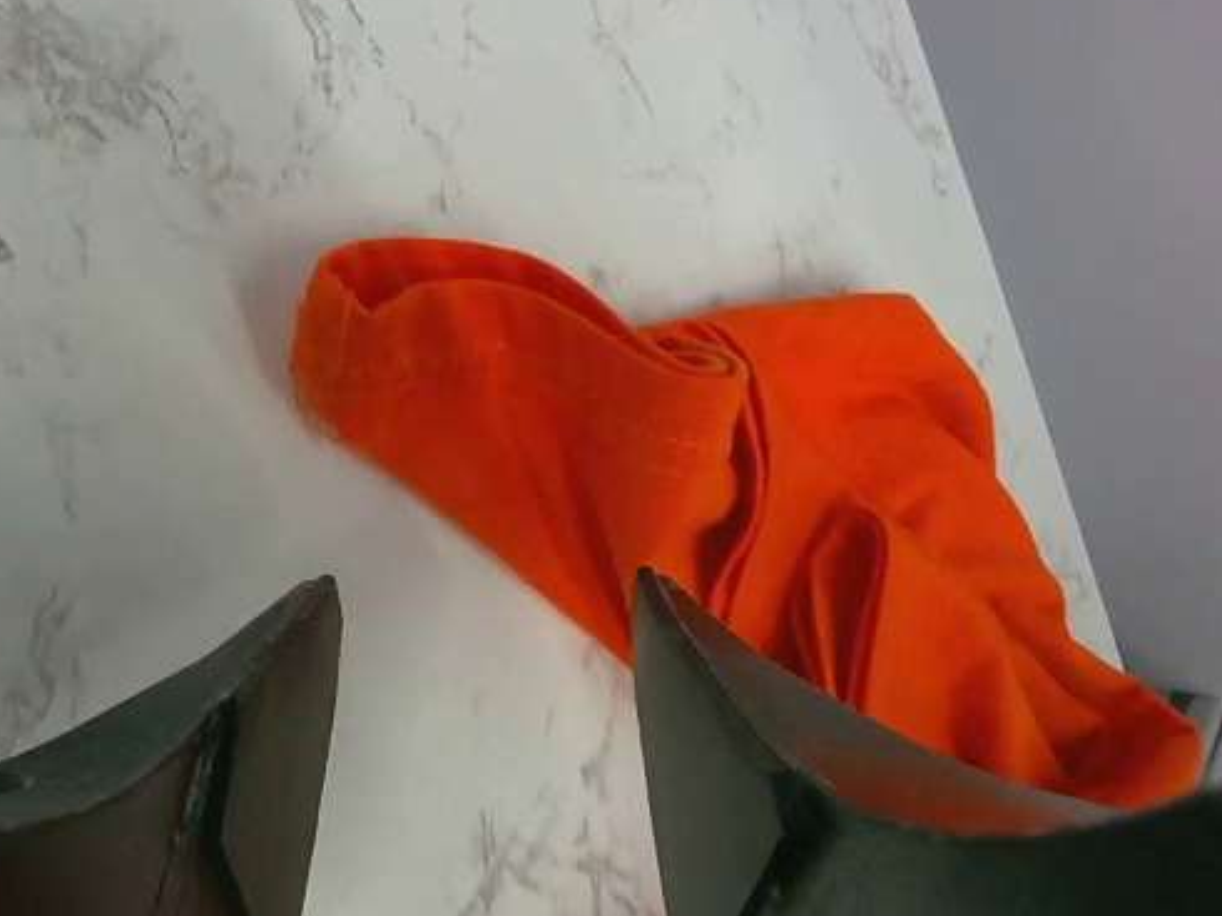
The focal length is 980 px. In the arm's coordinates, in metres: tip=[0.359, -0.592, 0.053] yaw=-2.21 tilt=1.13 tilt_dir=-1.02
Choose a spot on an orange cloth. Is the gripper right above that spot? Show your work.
Orange cloth: pixel (889, 563)
Going straight down, the gripper lands at: (376, 604)
Offset right in the picture ≈ 0.126 m
Offset up in the picture ≈ 0.009 m
Picture right, in the arm's axes = (cos(yaw), sin(yaw)) = (cos(-2.21), sin(-2.21)) = (-0.597, -0.803)
Picture up, in the arm's axes = (-sin(yaw), cos(yaw)) = (0.803, -0.597)
Move = offset right * picture right + offset up * picture up = 0.126 * (-0.597, -0.803) + 0.009 * (0.803, -0.597) = (-0.068, -0.107) m
New position = tip + move = (0.359, -0.592) + (-0.068, -0.107) = (0.291, -0.699) m
Distance to move = sqrt((-0.068)^2 + (-0.107)^2) = 0.127 m
Lined up (within 0.02 m)? 0.127 >= 0.02, so no
